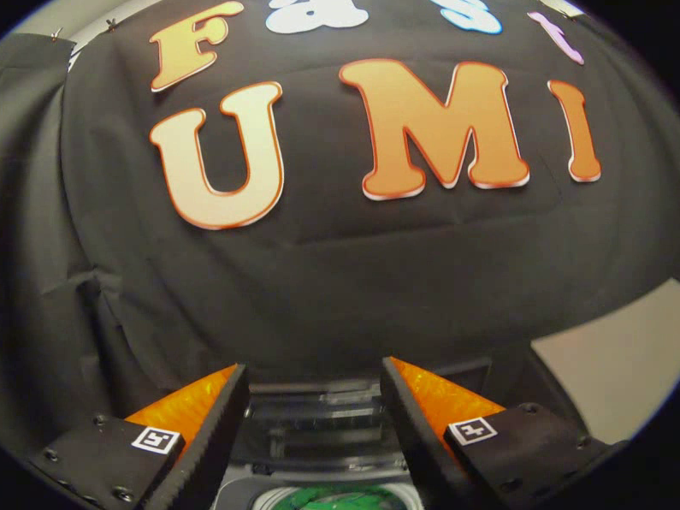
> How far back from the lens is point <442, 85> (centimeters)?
43.4
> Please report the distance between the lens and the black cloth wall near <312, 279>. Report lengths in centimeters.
55.3
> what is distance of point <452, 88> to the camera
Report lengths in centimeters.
43.2
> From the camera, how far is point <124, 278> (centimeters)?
53.4
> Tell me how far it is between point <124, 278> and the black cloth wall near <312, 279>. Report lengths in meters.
0.467
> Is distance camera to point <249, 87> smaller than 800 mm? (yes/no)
yes
